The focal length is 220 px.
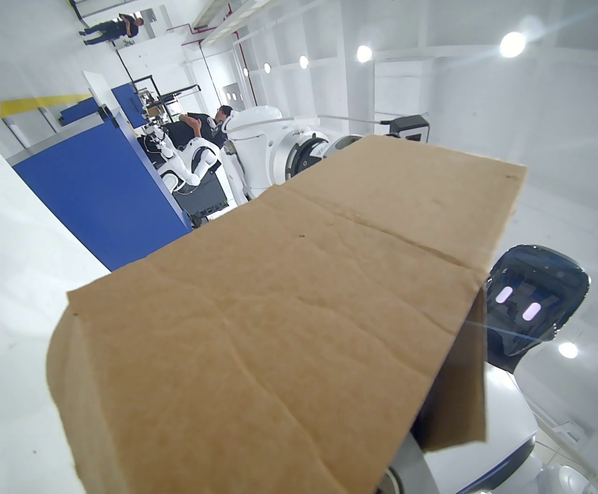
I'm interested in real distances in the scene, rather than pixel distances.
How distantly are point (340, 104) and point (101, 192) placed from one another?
7.373 metres

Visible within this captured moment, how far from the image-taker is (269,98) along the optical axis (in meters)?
7.090

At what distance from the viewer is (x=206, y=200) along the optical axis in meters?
5.900

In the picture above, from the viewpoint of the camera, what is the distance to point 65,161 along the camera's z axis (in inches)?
28.62

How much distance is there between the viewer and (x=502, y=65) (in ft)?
11.802

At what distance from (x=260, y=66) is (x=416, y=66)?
171.89 inches

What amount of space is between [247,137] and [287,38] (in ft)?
26.378

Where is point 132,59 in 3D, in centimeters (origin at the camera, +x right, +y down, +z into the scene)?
(-366.5, -448.6, 478.5)

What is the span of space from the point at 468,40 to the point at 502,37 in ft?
2.045

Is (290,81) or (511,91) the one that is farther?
(290,81)

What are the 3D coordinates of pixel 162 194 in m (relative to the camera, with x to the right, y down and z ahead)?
(-0.554, -0.249, 0.949)

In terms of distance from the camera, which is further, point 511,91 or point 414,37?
point 414,37

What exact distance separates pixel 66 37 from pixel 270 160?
5.422m

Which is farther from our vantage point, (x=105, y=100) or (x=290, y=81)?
(x=290, y=81)

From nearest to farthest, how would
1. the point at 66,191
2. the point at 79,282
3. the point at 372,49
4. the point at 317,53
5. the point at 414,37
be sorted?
the point at 79,282
the point at 66,191
the point at 414,37
the point at 372,49
the point at 317,53

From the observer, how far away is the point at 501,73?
3693 millimetres

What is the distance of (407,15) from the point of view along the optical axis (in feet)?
13.776

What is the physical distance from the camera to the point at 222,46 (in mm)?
5762

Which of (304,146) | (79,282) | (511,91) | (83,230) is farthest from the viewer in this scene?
(511,91)

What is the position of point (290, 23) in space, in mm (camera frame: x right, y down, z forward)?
(-1, -6022, 5529)

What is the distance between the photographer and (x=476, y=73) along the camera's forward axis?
407.8cm

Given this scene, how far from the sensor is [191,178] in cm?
205.9

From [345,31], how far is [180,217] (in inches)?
268.33
